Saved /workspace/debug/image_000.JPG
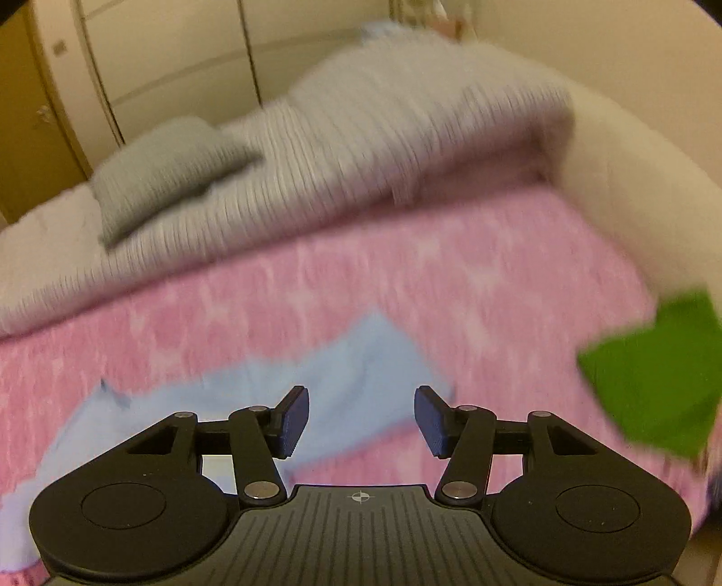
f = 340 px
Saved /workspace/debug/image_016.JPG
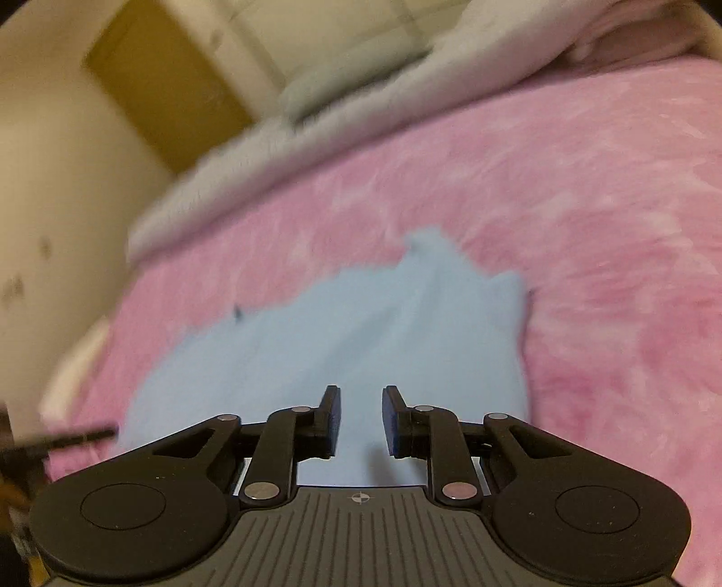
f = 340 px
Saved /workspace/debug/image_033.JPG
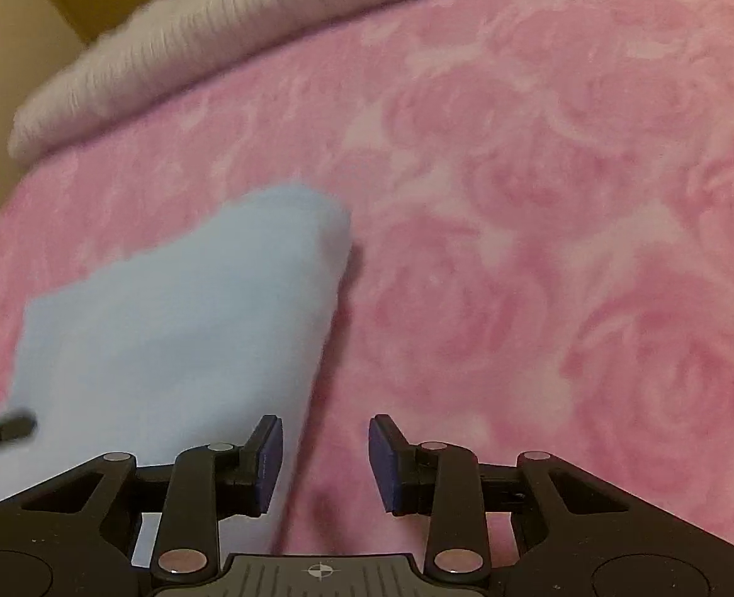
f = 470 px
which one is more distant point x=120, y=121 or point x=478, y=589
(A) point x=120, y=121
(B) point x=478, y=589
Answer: A
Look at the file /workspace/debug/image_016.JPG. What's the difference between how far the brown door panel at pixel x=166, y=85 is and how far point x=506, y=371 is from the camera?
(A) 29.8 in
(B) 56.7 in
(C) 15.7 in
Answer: B
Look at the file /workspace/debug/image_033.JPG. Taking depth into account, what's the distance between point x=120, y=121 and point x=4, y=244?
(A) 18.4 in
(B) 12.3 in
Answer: B
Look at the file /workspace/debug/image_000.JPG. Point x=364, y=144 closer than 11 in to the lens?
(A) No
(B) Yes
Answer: A
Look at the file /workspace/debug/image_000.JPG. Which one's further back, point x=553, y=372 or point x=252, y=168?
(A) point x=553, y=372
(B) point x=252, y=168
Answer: B
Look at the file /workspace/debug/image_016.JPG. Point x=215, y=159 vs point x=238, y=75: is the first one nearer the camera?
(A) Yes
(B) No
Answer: A
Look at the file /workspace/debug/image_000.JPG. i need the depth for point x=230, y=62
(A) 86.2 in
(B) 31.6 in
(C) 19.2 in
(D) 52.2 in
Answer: D
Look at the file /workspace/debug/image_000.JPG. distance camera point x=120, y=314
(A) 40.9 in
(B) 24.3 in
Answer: B
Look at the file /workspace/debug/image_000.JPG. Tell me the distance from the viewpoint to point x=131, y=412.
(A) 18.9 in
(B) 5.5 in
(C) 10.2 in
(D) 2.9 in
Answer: A
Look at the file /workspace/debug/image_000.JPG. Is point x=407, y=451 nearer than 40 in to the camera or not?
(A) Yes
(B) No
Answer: A
